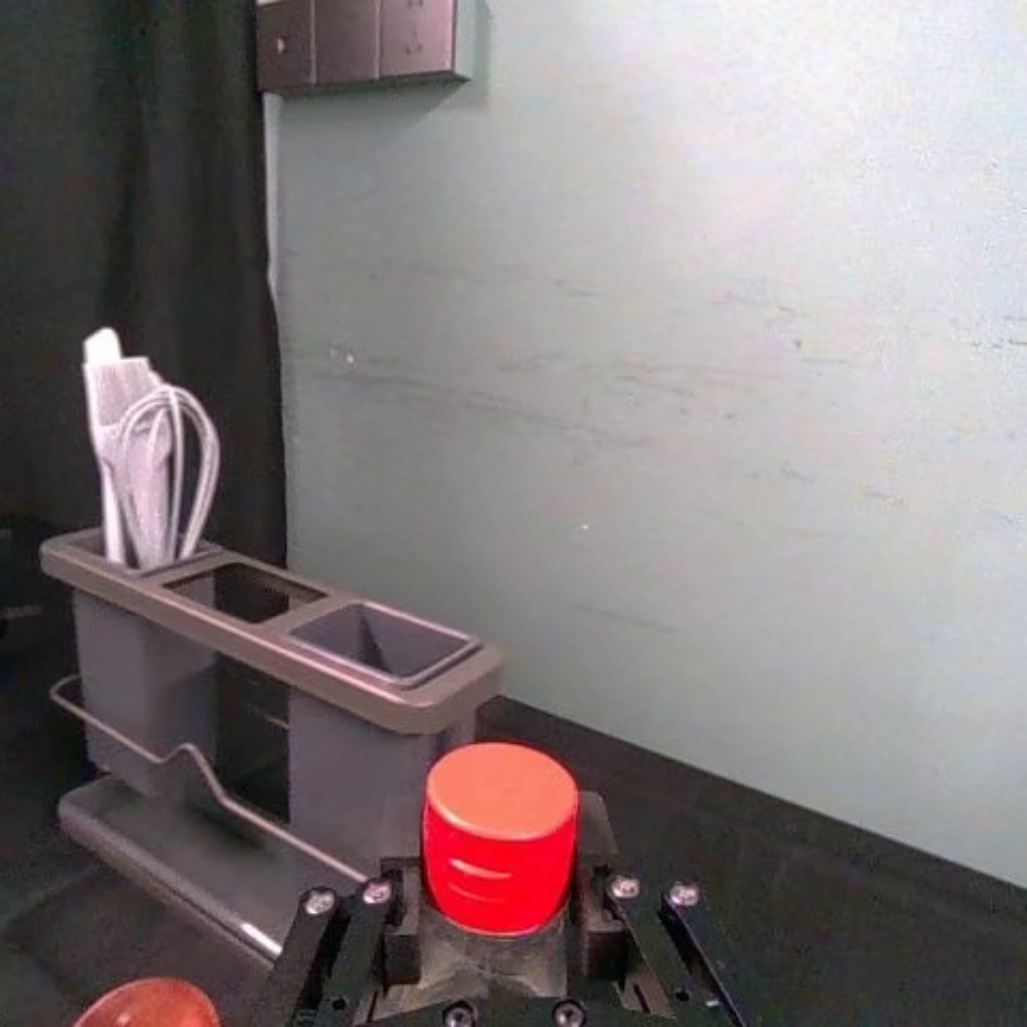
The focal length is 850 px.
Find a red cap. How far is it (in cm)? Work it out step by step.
Position in the image: (501, 814)
Edges: (500, 743), (500, 931)
Apparent size = 931 - 743 = 188 px
Real size ~ 2.9 cm
Distance from the camera = focal length * real size / apparent size = 850 * 2.9 / 188 = 13.1 cm
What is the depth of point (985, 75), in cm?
60.6
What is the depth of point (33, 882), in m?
0.410
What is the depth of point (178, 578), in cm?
37.5
